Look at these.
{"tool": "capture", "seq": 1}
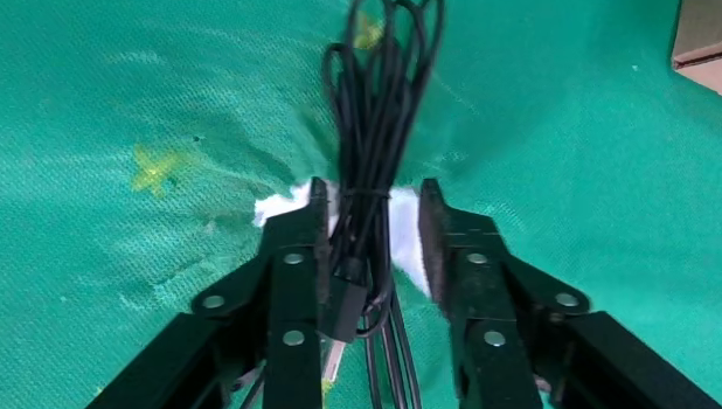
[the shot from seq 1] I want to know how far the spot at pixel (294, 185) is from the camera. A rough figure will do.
17 centimeters.
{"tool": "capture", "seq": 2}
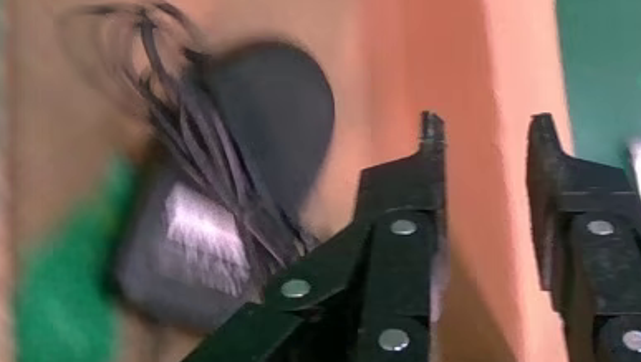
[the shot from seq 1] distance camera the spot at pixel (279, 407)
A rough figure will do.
7 centimeters.
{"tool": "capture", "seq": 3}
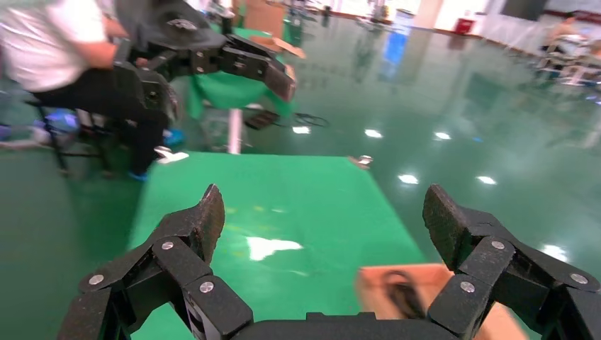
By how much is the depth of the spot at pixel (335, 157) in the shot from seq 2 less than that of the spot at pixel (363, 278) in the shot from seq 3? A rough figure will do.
28 centimeters.
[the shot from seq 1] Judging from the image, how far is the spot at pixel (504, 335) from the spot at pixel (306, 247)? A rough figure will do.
5 centimeters.
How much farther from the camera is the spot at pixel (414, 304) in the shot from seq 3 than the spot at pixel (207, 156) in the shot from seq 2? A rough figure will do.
31 centimeters.
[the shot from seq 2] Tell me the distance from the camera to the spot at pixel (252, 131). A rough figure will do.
26 centimeters.
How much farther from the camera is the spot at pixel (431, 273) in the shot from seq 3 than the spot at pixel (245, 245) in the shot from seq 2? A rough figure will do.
35 centimeters.
